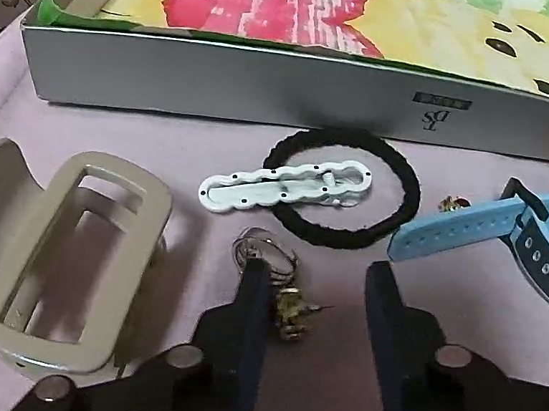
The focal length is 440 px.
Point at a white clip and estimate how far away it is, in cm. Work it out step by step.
Location: (330, 182)
Edges: (199, 196), (371, 181)
Size in pixels = √((371 − 199)² + (196 − 181)²) = 173 px
True size ≈ 5.7 cm
Depth = focal length × true size ÷ size in pixels = 440 × 5.7 ÷ 173 = 14.5 cm
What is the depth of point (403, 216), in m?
0.15
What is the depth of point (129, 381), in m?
0.07
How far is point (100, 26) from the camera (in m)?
0.13
